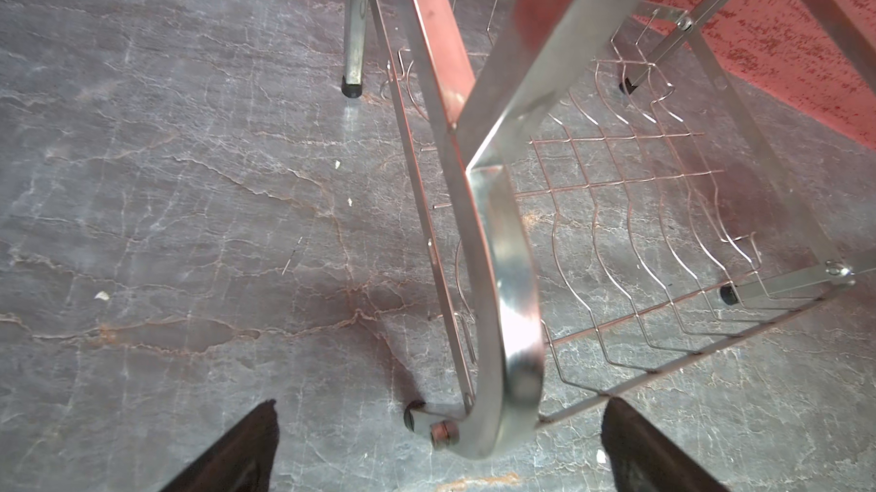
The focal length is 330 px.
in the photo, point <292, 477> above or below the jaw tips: Below.
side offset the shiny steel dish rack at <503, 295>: 1.4 centimeters right.
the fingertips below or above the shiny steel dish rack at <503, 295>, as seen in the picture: Below.
